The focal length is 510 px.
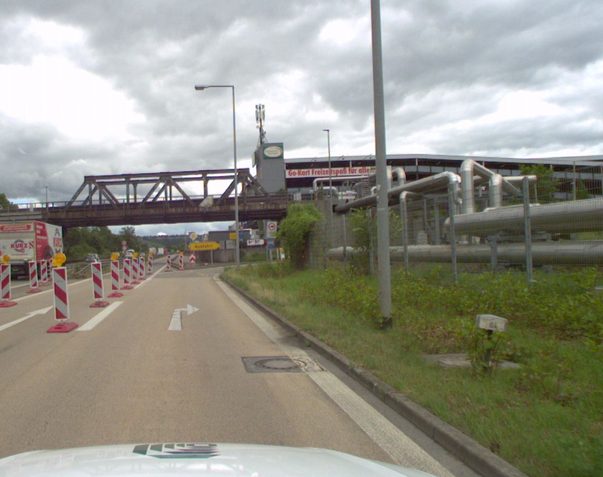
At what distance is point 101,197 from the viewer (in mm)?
67933

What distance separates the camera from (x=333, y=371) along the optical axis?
6.73 meters

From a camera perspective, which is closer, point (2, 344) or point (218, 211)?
point (2, 344)

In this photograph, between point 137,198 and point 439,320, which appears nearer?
point 439,320

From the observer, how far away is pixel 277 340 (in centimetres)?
894

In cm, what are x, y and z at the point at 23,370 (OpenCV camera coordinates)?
(-362, 172, 606)

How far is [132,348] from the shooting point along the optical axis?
7764mm

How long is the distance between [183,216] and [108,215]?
10173mm

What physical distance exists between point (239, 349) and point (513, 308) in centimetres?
478

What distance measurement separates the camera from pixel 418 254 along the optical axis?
16.8 m

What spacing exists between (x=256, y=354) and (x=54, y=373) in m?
2.97

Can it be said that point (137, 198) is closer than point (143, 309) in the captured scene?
No

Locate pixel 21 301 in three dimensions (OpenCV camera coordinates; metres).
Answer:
(-8.91, 2.00, 14.80)

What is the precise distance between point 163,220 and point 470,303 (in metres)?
56.9

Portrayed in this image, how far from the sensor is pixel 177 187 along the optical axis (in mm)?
64205

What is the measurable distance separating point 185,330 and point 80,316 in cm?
349

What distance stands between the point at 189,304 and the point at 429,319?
23.0ft

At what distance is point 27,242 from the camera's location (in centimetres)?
2678

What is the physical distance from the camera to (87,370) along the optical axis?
20.7 feet

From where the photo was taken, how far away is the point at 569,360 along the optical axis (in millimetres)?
6770

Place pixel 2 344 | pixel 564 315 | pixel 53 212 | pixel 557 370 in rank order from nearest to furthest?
pixel 557 370 < pixel 2 344 < pixel 564 315 < pixel 53 212

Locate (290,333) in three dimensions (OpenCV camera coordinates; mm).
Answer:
(-271, 1691, 9504)

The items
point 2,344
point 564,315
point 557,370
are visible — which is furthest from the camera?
point 564,315
